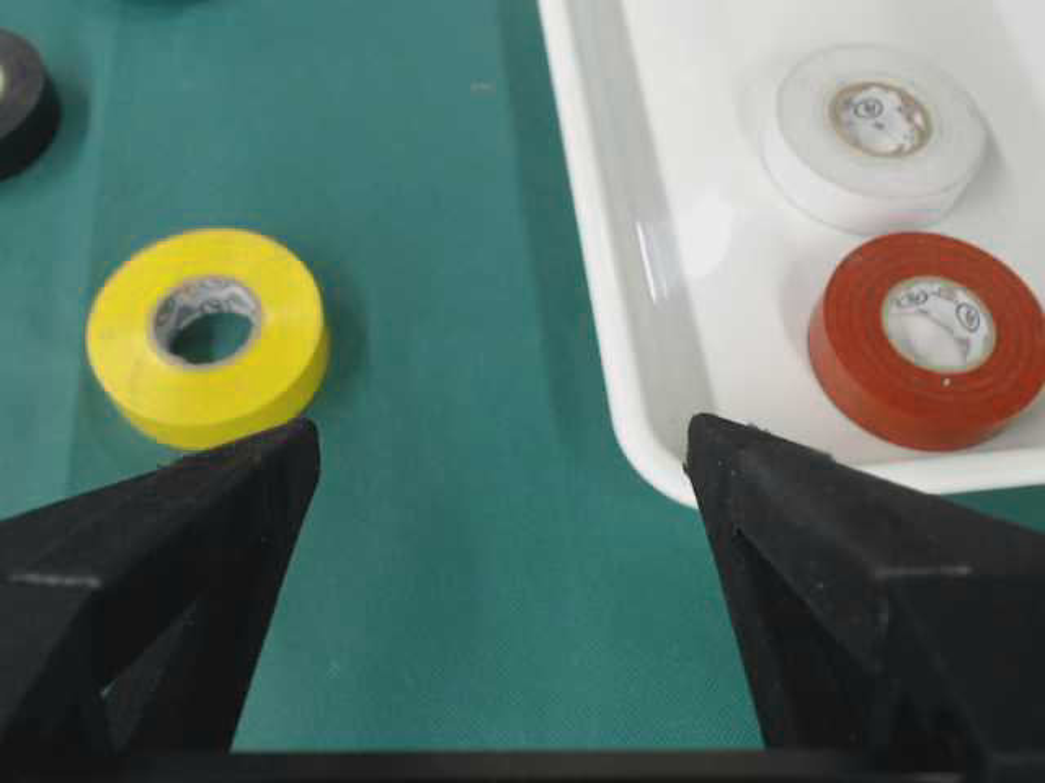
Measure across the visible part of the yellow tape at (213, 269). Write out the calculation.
Actual size: about 7.1 cm
Edge pixels: (96, 373), (320, 299)
Apparent size = sqrt((320 - 96)^2 + (373 - 299)^2) = 236 px
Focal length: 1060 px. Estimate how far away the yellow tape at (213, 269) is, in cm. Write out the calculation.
Distance = focal length * actual size / apparent size = 1060 * 7.1 / 236 = 31.9 cm
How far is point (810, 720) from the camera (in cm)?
11.6
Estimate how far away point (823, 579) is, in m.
0.101
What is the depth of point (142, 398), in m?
0.318
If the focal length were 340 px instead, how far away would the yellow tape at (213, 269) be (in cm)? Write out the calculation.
Distance = focal length * actual size / apparent size = 340 * 7.1 / 236 = 10.2 cm
